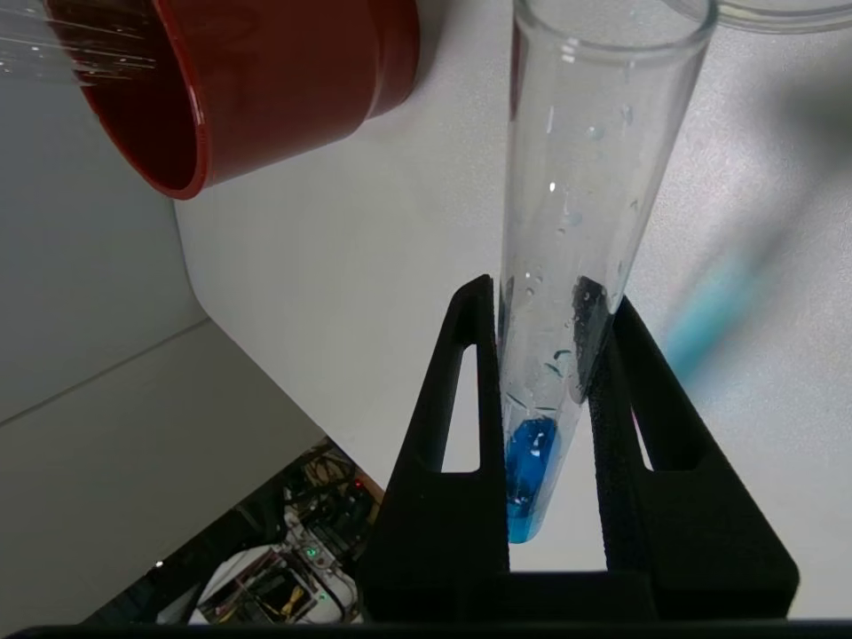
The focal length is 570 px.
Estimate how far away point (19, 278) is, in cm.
37.6
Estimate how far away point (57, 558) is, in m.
0.568
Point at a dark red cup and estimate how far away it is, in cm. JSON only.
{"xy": [278, 69], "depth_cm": 16.4}
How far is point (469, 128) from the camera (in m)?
0.213
